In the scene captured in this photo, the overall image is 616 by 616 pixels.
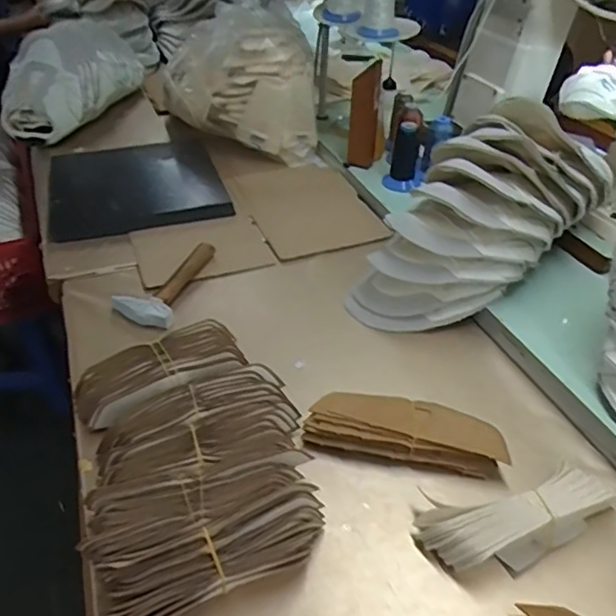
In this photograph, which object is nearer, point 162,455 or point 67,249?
point 162,455

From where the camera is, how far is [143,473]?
0.566 m

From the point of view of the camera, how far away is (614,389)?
639mm

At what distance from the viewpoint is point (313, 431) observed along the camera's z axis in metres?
0.643

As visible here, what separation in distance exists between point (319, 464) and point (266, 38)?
2.760ft

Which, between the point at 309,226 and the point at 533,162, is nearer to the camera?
the point at 533,162

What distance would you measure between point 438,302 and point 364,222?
585mm

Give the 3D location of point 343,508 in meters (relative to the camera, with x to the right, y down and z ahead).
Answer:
(0.035, 0.199, 0.589)

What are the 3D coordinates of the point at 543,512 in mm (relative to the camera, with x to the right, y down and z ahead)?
(210, 182, 530)

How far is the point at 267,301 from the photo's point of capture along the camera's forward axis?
0.878 m

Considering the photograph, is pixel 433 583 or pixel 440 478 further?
pixel 440 478

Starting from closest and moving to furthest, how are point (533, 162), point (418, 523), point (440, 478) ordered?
1. point (418, 523)
2. point (440, 478)
3. point (533, 162)

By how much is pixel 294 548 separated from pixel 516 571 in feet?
0.668

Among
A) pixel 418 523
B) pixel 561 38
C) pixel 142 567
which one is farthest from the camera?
pixel 561 38

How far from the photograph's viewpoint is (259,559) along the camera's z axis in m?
0.503

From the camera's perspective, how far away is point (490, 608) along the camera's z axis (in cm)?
51.3

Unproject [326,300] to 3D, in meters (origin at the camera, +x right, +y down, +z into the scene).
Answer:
(0.028, -0.011, 0.875)

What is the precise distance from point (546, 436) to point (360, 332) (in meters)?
0.272

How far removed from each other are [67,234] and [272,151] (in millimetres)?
412

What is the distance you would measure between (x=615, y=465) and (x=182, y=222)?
72.9cm

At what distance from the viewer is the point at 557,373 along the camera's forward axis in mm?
719

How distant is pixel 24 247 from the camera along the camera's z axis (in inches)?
45.07

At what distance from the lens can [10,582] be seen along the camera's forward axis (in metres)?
1.192
